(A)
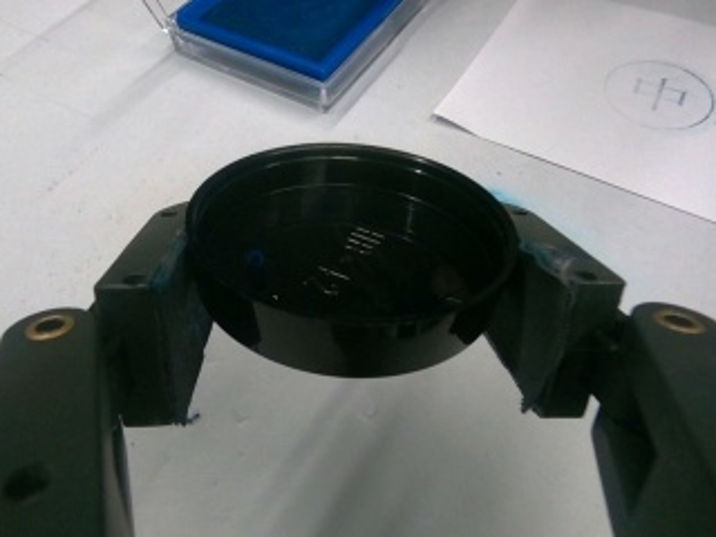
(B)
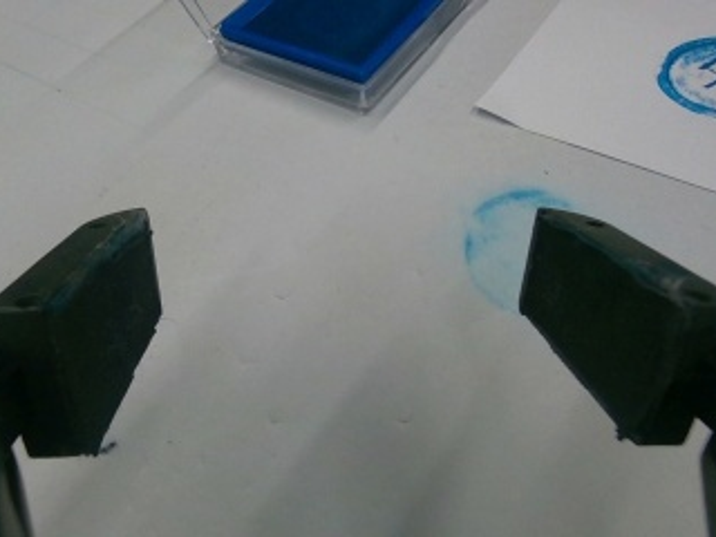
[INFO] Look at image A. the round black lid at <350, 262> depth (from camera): 10.5 centimeters
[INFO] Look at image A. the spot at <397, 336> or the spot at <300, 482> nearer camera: the spot at <397, 336>
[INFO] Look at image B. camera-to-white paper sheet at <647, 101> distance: 18.8 centimeters
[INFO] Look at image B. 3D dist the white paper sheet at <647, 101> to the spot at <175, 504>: 21.0 centimeters
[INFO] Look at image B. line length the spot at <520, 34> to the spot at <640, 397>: 18.6 centimeters
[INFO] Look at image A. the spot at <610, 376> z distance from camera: 7.9 centimeters
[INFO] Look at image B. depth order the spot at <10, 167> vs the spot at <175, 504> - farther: the spot at <10, 167>
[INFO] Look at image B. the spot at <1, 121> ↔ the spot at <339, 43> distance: 17.6 centimeters
